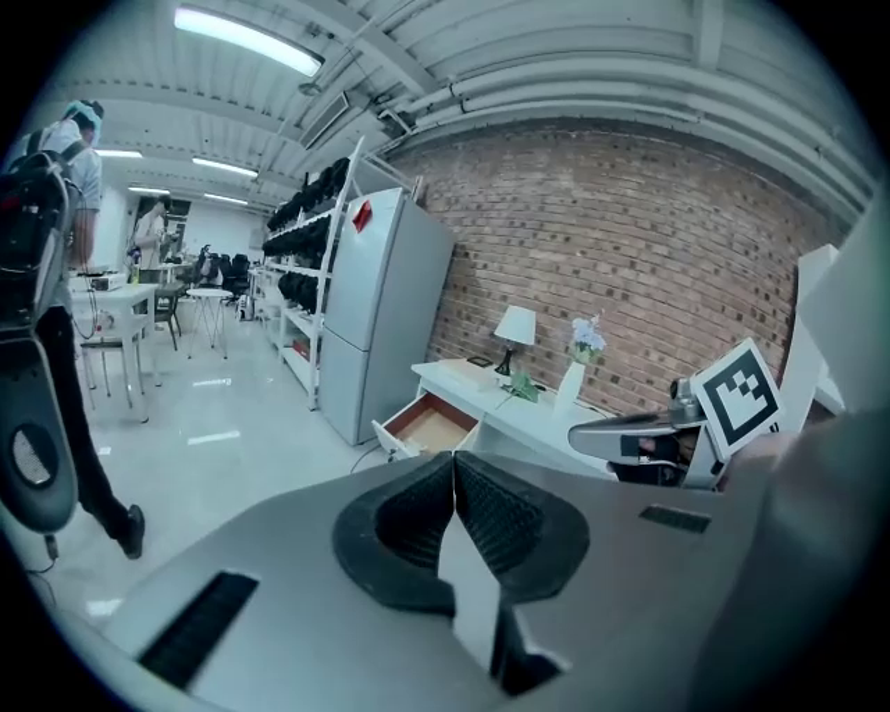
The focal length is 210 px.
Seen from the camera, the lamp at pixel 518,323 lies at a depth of 1019 mm.
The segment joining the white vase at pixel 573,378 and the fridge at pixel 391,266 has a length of 993 mm.
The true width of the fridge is 725 mm.
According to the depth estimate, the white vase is 738 mm from the camera.
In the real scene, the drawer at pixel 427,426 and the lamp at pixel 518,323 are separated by 663 mm, point to point.
